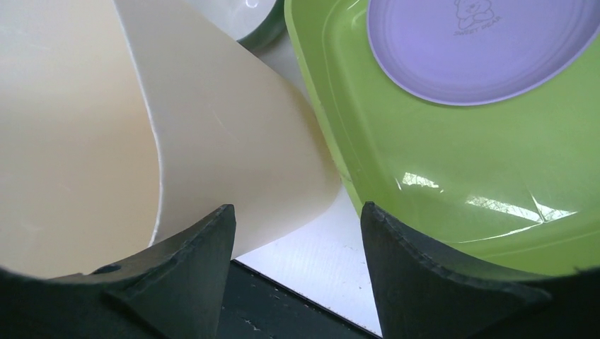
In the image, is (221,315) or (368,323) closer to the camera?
(368,323)

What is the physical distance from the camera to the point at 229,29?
42.3 centimetres

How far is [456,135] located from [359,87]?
11.8 centimetres

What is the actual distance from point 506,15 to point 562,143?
0.435 feet

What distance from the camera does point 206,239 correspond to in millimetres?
105

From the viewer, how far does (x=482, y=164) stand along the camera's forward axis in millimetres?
298

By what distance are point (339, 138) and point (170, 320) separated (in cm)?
23.8

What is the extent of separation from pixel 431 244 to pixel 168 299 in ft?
0.246

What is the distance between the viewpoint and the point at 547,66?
0.876 feet

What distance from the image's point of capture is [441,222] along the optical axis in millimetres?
312

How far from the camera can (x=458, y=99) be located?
0.992 feet

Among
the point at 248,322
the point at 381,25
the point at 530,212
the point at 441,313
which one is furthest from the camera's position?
the point at 248,322

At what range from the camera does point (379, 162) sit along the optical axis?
34.0 cm

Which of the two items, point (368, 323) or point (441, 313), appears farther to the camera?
point (368, 323)

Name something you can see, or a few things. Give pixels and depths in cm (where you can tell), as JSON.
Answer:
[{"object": "purple plate", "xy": [481, 49], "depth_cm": 30.2}, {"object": "cream bin", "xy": [227, 127]}, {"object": "green tray", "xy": [439, 162], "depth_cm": 31.5}]

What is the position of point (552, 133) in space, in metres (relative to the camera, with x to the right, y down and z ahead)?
(0.230, -0.036, 0.275)

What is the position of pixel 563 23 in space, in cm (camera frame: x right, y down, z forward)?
(23.3, -13.2, 26.8)

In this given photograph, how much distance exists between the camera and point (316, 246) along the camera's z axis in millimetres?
374
